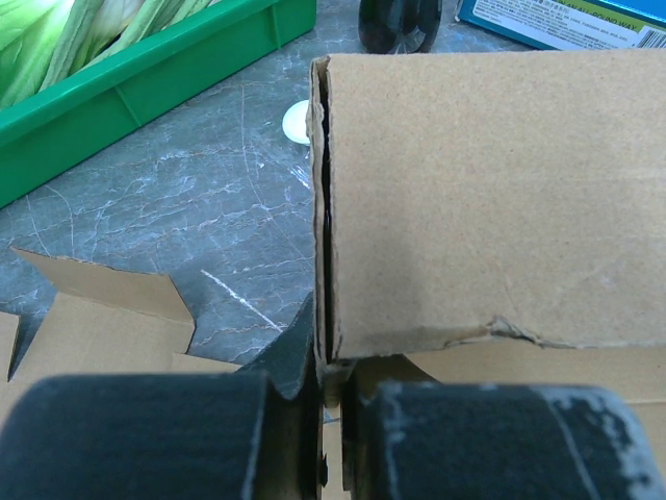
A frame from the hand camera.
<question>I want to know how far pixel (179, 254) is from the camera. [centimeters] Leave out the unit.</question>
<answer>25.8</answer>
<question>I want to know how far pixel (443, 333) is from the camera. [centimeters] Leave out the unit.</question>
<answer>6.2</answer>
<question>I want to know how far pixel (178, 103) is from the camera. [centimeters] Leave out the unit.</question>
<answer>30.4</answer>
